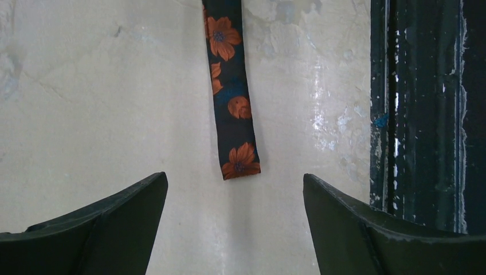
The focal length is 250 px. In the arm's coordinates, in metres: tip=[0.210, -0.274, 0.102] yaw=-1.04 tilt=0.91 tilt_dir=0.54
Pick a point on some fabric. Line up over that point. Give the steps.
Fabric: at (222, 11)
Spot straight below the gripper: (238, 171)
Offset right in the picture ≈ -0.017 m
Offset up in the picture ≈ 0.154 m
Picture right, in the arm's axes = (cos(yaw), sin(yaw)) = (cos(-1.04), sin(-1.04)) = (0.506, -0.862)
Picture up, in the arm's axes = (-sin(yaw), cos(yaw)) = (0.862, 0.506)
Move = offset right × picture right + offset up × picture up = -0.017 × (0.506, -0.862) + 0.154 × (0.862, 0.506) = (0.124, 0.093) m
Target = tip + move = (0.210, -0.274) + (0.124, 0.093) = (0.334, -0.181) m
Distance to move = √(0.124² + 0.093²) = 0.155 m
Lined up before moving (within 0.02 m)? 0.155 ≥ 0.02, so no
